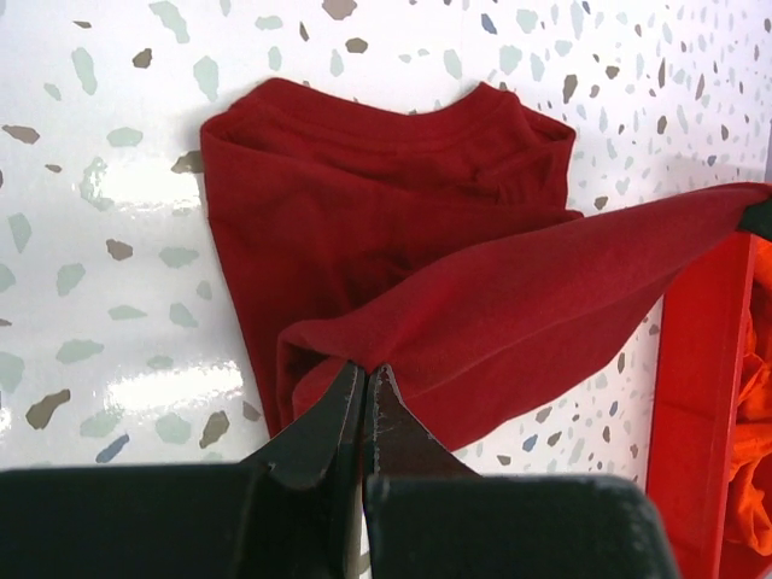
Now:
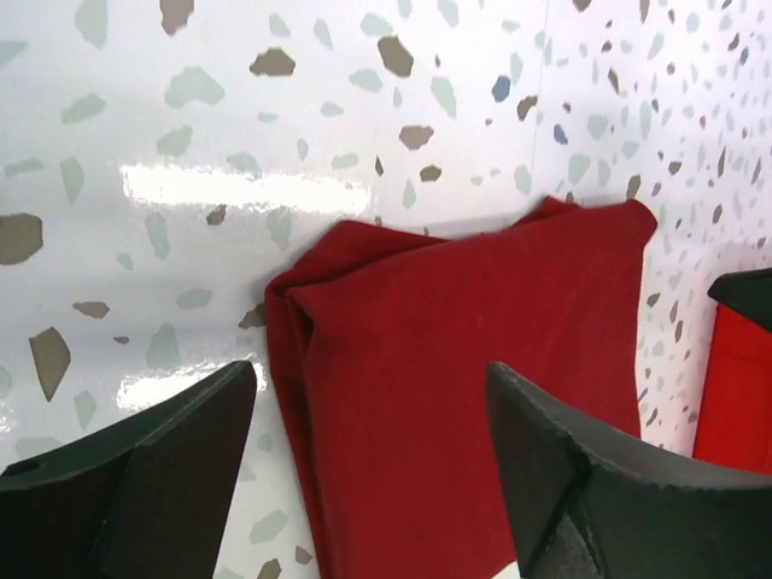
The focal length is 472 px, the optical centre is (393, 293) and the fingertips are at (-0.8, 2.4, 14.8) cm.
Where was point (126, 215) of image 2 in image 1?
[50, 46]
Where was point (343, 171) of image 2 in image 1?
[267, 32]
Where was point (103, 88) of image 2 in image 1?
out of view
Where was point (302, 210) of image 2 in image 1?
[229, 64]
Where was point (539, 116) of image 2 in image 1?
[465, 3]
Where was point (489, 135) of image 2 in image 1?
[414, 15]
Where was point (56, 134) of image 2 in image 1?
out of view
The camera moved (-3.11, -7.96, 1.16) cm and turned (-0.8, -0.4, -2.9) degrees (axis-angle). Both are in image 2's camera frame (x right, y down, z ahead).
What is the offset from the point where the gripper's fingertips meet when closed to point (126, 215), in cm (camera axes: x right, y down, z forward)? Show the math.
In image 1: (50, 46)
Lens distortion: small
Without the rotation = (50, 46) rotated by (0.8, 0.4, 2.9) degrees = (66, 22)
Disparity in y = 22 - 215 = -193 px
Pixels from centre = 22 - 293 = -271 px
Depth = (focal length · move down - pixels from centre · move ahead) / disparity = (472 · (-7.96) - (-271) · 1.16) / (-193) = (-3757.12 - (-314.36)) / (-193) = -3442.76 / (-193) = 17.8 cm
Right of the camera ≈ -10.2 cm
Down from the camera ≈ -3.0 cm
From the fingertips = (right, down, depth) - fingertips = (-10.2, -3.0, 17.8) - (-0.8, 2.4, 14.8) = (-9.4, -5.4, 3.0) cm
Between the fingers? no
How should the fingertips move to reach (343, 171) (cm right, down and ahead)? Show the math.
In image 1: (267, 32)
Lens distortion: small
Without the rotation = (267, 32) rotated by (0.8, 0.4, 2.9) degrees = (283, 18)
Disparity in y = 18 - 171 = -153 px
Pixels from centre = 18 - 293 = -275 px
Depth = (focal length · move down - pixels from centre · move ahead) / disparity = (472 · (-7.96) - (-275) · 1.16) / (-153) = (-3757.12 - (-319)) / (-153) = -3438.12 / (-153) = 22.5 cm
Right of the camera = (x - centre x) · depth / focal length = (343 - 393) · 22.5 / 472 = -2.4 cm
Down from the camera = (y - centre y) · depth / focal length = (171 - 293) · 22.5 / 472 = -5.8 cm
From the fingertips = (right, down, depth) - fingertips = (-2.4, -5.8, 22.5) - (-0.8, 2.4, 14.8) = (-1.6, -8.2, 7.7) cm
Between the fingers? no
